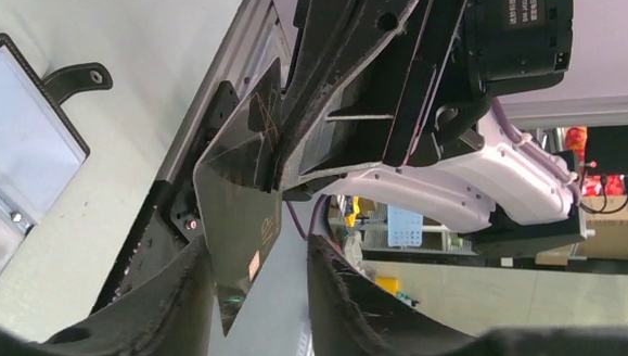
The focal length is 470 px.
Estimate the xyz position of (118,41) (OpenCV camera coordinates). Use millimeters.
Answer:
(-167, -116, 383)

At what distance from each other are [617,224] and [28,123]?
14.658 feet

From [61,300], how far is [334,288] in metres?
0.297

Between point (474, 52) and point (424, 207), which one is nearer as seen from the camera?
point (474, 52)

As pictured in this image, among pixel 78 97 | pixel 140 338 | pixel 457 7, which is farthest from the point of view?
pixel 78 97

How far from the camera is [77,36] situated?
0.339 meters

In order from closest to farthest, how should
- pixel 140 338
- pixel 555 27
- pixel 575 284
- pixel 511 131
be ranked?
pixel 140 338
pixel 555 27
pixel 511 131
pixel 575 284

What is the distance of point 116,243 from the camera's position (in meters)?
0.376

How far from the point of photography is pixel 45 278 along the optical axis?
1.004 ft

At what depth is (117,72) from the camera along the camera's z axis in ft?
1.254

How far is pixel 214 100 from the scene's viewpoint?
0.522 metres

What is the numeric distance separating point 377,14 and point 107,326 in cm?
16.0

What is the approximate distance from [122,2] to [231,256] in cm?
32.7

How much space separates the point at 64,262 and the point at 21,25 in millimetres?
167

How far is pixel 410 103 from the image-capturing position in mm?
221

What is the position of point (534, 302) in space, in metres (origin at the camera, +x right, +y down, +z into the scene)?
(1.962, 1.120, 4.375)

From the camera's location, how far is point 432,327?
0.256 feet

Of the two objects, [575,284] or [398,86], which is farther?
[575,284]

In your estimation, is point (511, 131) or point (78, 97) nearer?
point (78, 97)

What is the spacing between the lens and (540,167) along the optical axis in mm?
448

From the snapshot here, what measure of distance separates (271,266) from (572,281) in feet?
14.168

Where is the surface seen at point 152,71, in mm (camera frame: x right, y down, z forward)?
(-153, -101, 428)

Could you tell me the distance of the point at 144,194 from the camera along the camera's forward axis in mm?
413
